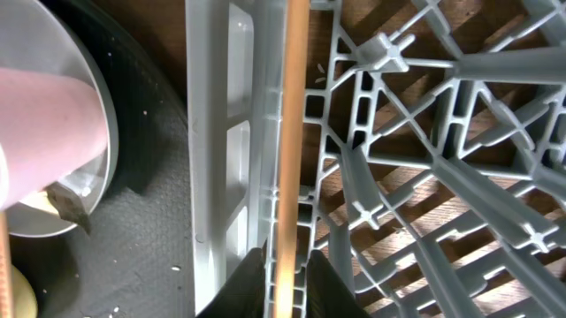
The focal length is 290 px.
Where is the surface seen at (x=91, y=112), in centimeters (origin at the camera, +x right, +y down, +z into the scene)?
(-12.0, -2.9, 18.1)

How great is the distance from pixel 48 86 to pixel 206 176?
0.439 feet

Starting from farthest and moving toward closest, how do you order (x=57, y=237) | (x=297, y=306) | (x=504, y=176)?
1. (x=57, y=237)
2. (x=297, y=306)
3. (x=504, y=176)

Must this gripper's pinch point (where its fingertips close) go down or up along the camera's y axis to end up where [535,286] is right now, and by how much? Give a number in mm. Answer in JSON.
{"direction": "down", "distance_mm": 32}

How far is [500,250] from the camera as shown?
17.6cm

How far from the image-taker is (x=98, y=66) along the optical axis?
192 mm

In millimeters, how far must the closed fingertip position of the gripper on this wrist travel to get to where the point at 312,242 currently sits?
95

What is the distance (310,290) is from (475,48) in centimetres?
15.9

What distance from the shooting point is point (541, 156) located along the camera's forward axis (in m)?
0.150

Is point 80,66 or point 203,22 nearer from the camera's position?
point 203,22

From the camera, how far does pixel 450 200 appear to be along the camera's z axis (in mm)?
182

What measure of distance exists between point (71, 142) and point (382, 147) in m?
0.182

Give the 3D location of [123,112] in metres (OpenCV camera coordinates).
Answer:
(-0.112, -0.032, 0.203)

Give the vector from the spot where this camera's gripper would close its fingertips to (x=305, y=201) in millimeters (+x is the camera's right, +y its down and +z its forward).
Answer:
(16, -7, 88)

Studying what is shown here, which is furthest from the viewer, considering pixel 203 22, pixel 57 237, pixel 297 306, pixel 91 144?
pixel 57 237

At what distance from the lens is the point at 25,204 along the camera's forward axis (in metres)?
0.237

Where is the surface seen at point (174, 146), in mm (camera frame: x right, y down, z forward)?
(-75, -9, 204)

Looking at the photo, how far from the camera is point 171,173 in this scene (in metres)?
0.211

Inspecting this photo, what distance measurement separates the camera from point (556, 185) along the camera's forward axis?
0.467ft

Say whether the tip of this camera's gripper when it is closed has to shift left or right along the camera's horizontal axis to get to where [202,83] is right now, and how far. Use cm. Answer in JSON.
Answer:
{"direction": "left", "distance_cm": 2.3}

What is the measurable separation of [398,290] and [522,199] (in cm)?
9.9

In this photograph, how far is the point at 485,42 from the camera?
0.504 ft

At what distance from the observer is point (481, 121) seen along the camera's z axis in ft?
0.523

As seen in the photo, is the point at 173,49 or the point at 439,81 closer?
the point at 439,81

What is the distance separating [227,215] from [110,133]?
0.123 metres

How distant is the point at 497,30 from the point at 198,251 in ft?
0.603

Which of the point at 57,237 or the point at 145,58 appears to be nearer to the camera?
the point at 145,58
